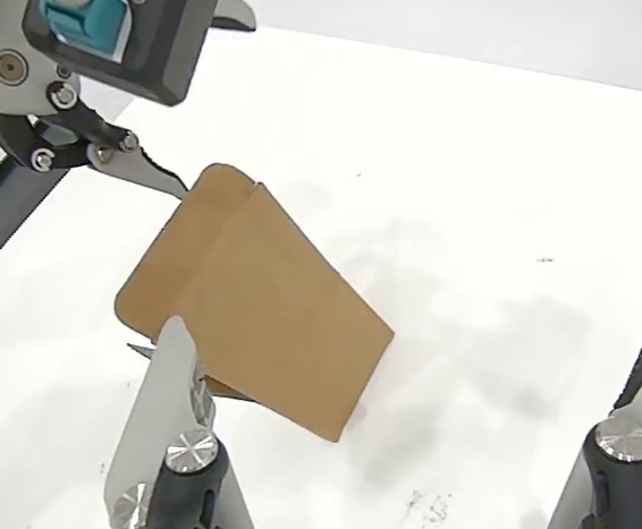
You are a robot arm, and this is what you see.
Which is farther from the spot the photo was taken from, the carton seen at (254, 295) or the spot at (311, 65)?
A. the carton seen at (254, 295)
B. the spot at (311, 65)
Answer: B
